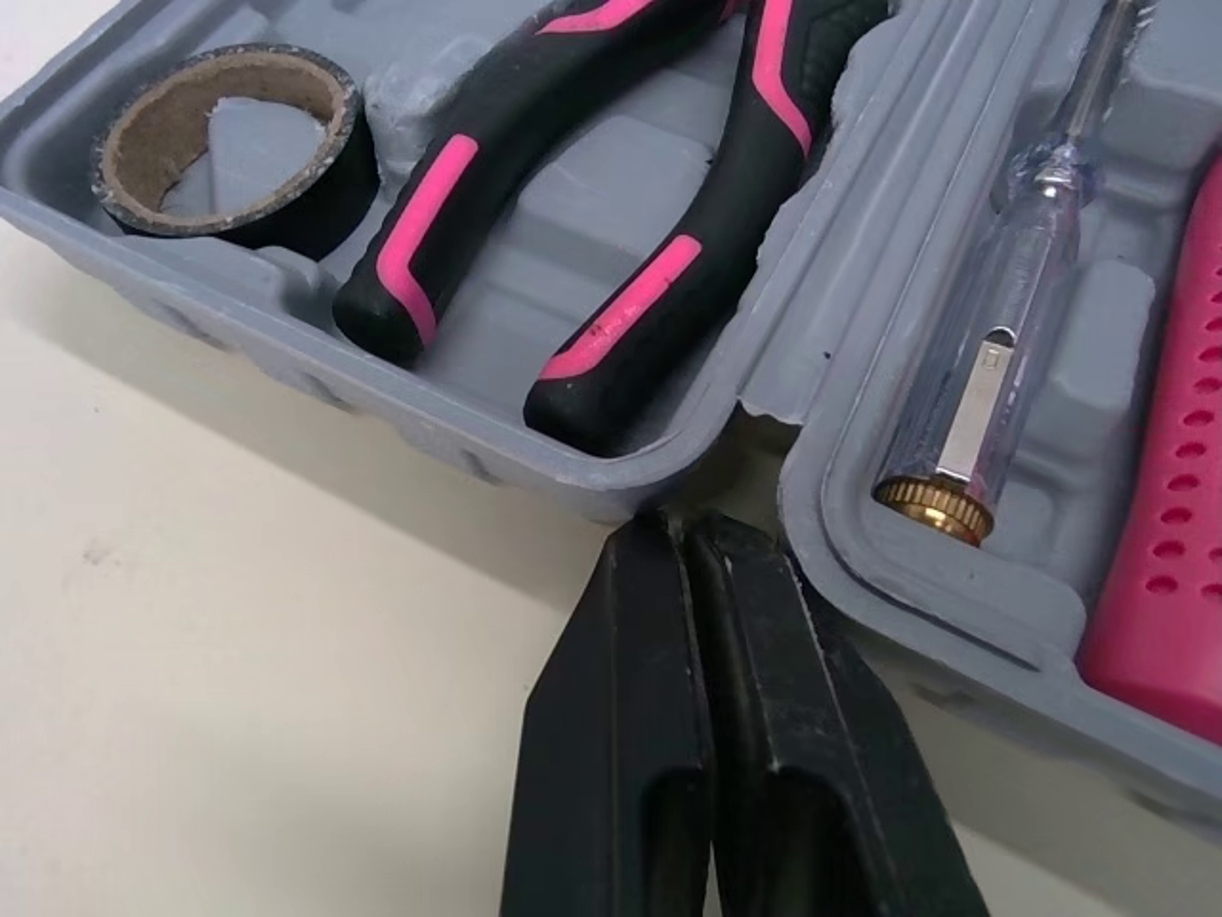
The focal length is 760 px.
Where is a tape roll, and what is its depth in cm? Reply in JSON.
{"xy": [249, 214], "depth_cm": 10.8}
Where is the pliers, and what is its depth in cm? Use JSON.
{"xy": [657, 289], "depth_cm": 9.5}
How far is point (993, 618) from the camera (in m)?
0.07
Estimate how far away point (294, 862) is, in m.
0.09
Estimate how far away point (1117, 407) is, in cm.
9.5
